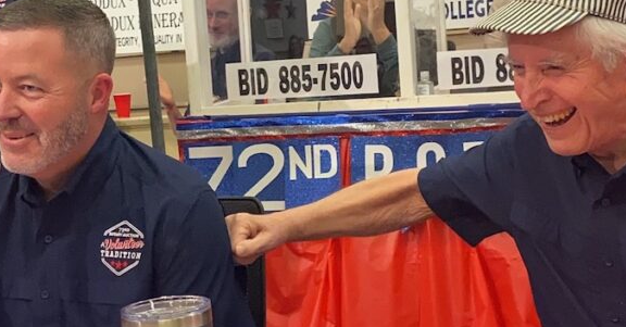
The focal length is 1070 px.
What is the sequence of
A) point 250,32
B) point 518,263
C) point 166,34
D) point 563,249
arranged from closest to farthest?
1. point 563,249
2. point 518,263
3. point 250,32
4. point 166,34

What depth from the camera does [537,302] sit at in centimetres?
199

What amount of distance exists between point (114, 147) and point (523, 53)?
0.79m

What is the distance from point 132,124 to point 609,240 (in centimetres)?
384

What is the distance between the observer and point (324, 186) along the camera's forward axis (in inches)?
139

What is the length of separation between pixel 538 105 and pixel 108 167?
0.80m

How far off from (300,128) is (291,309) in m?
0.59

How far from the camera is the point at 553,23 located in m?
1.66

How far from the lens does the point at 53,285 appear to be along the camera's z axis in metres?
1.94

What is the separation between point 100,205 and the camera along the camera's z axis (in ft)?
6.46

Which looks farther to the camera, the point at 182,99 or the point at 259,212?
the point at 182,99

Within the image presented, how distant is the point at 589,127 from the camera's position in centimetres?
175

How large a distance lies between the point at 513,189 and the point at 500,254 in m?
1.20

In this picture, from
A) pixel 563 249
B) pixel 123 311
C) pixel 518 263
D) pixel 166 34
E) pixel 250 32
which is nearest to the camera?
pixel 123 311

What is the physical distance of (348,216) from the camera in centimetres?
211

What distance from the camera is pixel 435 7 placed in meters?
3.64

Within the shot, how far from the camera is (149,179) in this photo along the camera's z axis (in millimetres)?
2009

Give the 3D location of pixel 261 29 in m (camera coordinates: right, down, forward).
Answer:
(-0.19, -0.50, 3.98)

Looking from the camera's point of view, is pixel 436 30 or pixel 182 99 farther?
pixel 182 99

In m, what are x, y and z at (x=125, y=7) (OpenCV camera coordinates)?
(-0.99, -0.83, 5.62)

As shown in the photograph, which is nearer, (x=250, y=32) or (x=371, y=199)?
(x=371, y=199)

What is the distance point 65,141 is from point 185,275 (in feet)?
1.08

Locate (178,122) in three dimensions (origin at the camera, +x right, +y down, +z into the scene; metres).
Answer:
(-0.46, -0.14, 3.66)
